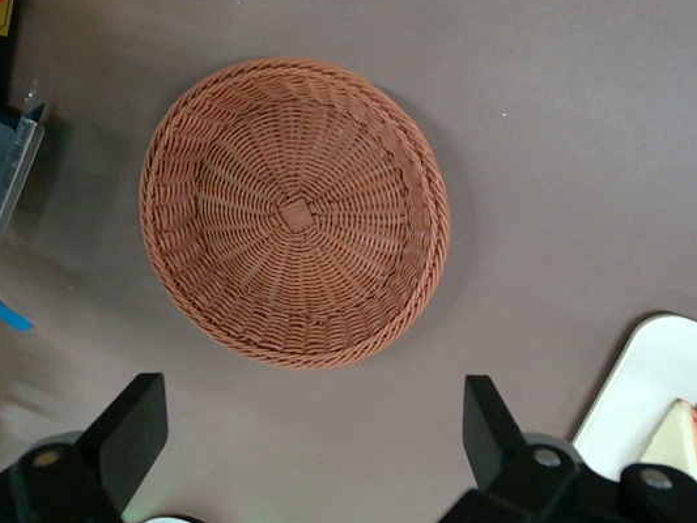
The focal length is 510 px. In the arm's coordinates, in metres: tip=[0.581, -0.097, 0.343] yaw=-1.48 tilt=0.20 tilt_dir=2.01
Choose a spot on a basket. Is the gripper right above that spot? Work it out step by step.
Basket: at (296, 205)
Going straight down, the gripper lands at: (405, 196)
Offset right in the image ≈ -0.107 m
Offset up in the image ≈ -0.013 m
Image right, in the arm's axes = (cos(yaw), sin(yaw)) = (cos(-1.48), sin(-1.48)) = (0.091, -0.996)
Image up, in the arm's axes = (-sin(yaw), cos(yaw)) = (0.996, 0.091)
Move = offset right · image right + offset up · image up = -0.107 · (0.091, -0.996) + (-0.013) · (0.996, 0.091) = (-0.023, 0.105) m
New position = tip + move = (0.581, -0.097) + (-0.023, 0.105) = (0.558, 0.008) m
Distance to move = √((-0.023)² + 0.105²) = 0.107 m
Lined up (within 0.02 m)? 0.107 ≥ 0.02, so no
